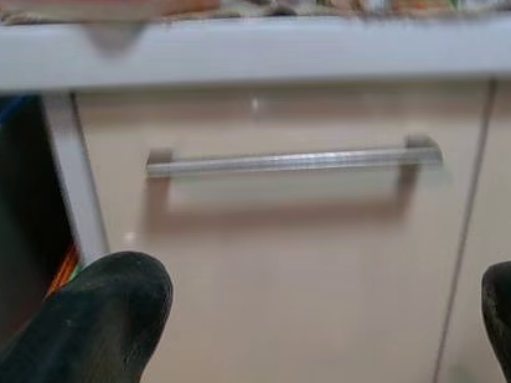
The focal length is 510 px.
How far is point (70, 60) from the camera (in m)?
0.25
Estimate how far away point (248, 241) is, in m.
0.33
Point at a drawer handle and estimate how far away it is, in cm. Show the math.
Location: (421, 150)
Edge pixels: (146, 164), (440, 150)
Apparent size = √((440 - 146)² + (164 - 150)²) = 294 px
Physical size ≈ 18.0 cm
Depth = focal length · physical size / apparent size = 510 · 18.0 / 294 = 31.2 cm
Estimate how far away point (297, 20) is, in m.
0.25
